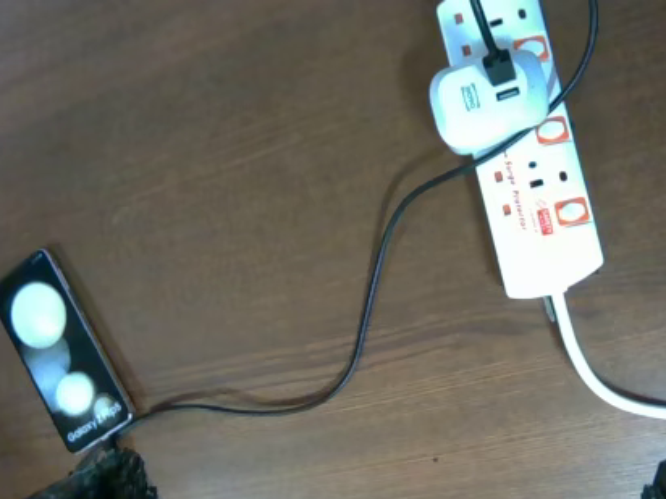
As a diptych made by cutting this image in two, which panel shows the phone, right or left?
Left

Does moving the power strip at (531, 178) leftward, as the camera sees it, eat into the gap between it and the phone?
Yes

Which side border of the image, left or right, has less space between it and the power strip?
Right

